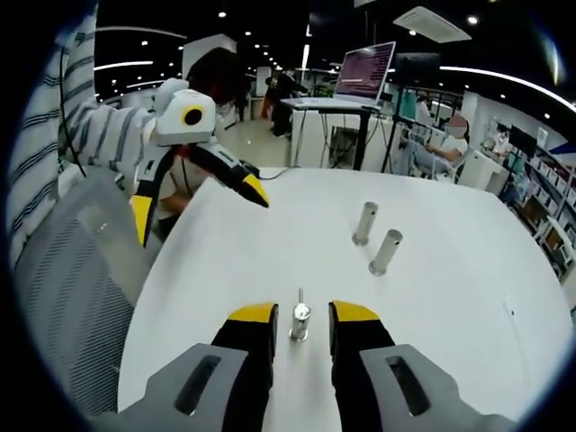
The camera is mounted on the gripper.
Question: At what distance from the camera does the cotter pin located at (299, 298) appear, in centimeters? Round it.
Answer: Maybe 20 cm.

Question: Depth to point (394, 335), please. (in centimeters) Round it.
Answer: Around 16 cm.

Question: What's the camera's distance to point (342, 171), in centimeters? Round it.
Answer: Roughly 48 cm from the viewpoint.

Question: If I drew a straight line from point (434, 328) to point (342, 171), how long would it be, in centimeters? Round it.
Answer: Roughly 42 cm.

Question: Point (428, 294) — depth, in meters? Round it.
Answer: About 0.20 m.

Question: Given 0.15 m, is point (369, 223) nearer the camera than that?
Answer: nope

